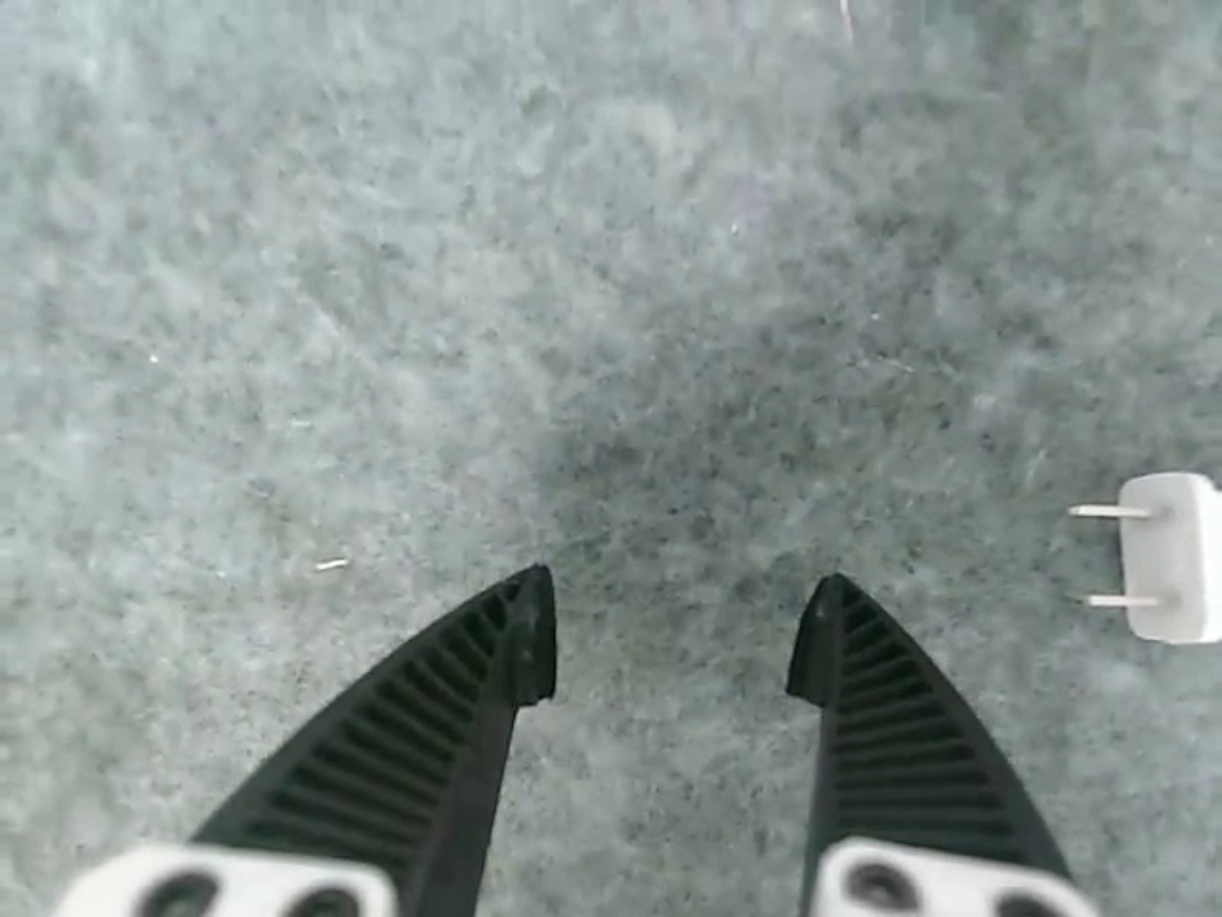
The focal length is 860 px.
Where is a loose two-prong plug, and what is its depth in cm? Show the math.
Position in the image: (1169, 558)
Edge pixels: (1145, 476), (1145, 639)
Size in pixels = 639 - 476 = 163 px
Real size ~ 2.5 cm
Depth = focal length * real size / size in pixels = 860 * 2.5 / 163 = 13.2 cm
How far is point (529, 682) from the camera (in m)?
0.116
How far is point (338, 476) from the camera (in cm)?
13.6
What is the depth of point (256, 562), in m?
0.137
